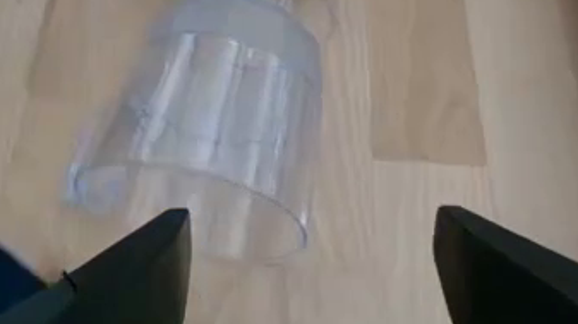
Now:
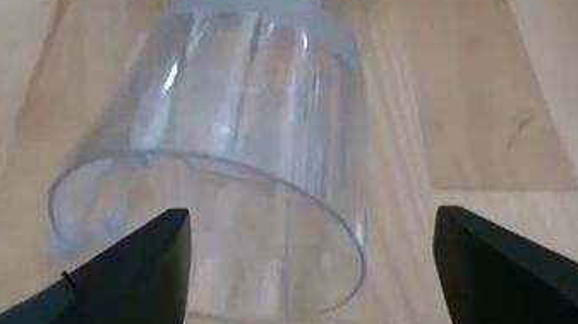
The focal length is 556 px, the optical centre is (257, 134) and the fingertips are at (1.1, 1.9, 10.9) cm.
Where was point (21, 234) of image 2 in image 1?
[40, 182]
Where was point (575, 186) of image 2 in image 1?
[484, 161]
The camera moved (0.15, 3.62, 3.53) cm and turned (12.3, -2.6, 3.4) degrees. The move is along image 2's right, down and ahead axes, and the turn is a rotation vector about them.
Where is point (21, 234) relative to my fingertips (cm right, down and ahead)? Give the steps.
In image 1: (40, 182)
Lens distortion: small
Without the rotation = (40, 182) rotated by (-12.3, 2.6, -3.4) degrees = (67, 317)
Disparity in y = 317 - 234 = 83 px
Pixels from centre = 317 - 134 = 183 px
Depth = (focal length * move down - pixels from centre * move ahead) / disparity = (556 * 3.62 - 183 * 3.53) / 83 = (2012.72 - 645.99) / 83 = 1366.73 / 83 = 16.5 cm
Right of the camera = (x - centre x) * depth / focal length = (21 - 257) * 16.5 / 556 = -7.0 cm
Down from the camera = (y - centre y) * depth / focal length = (234 - 134) * 16.5 / 556 = 3.0 cm
From the fingertips = (right, down, depth) - fingertips = (-7.0, 3.0, 16.5) - (1.1, 1.9, 10.9) = (-8.1, 1.1, 5.6) cm
If I closed now, would that point be between the fingertips? no
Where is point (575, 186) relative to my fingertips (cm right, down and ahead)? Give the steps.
In image 1: (484, 161)
Lens distortion: small
Without the rotation = (484, 161) rotated by (-12.3, 2.6, -3.4) degrees = (527, 270)
Disparity in y = 270 - 186 = 84 px
Pixels from centre = 270 - 134 = 136 px
Depth = (focal length * move down - pixels from centre * move ahead) / disparity = (556 * 3.62 - 136 * 3.53) / 84 = (2012.72 - 480.08) / 84 = 1532.64 / 84 = 18.2 cm
Right of the camera = (x - centre x) * depth / focal length = (575 - 257) * 18.2 / 556 = 10.4 cm
Down from the camera = (y - centre y) * depth / focal length = (186 - 134) * 18.2 / 556 = 1.7 cm
From the fingertips = (right, down, depth) - fingertips = (10.4, 1.7, 18.2) - (1.1, 1.9, 10.9) = (9.3, -0.2, 7.3) cm
If I closed now, would that point be between the fingertips? no
